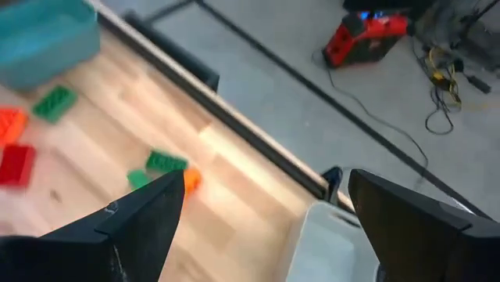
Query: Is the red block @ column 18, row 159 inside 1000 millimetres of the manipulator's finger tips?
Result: yes
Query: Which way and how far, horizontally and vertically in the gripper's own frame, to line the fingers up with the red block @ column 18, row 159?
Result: 352 millimetres left, 104 millimetres down
